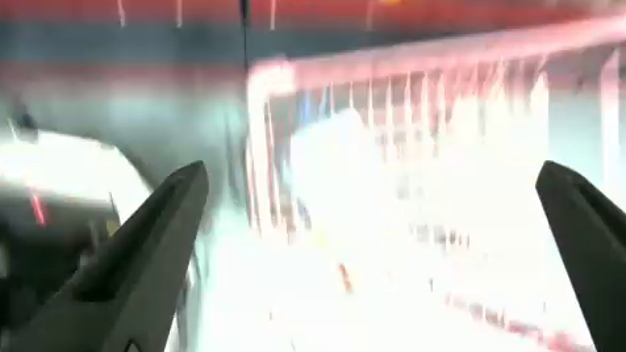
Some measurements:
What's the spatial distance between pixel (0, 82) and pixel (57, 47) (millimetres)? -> 134 millimetres
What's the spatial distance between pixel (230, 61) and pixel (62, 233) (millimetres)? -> 504 millimetres
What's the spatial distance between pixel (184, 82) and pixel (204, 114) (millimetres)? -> 81 millimetres
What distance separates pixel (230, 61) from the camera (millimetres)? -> 966 millimetres
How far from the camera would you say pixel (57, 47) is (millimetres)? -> 912 millimetres
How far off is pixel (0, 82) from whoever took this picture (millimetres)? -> 910 millimetres
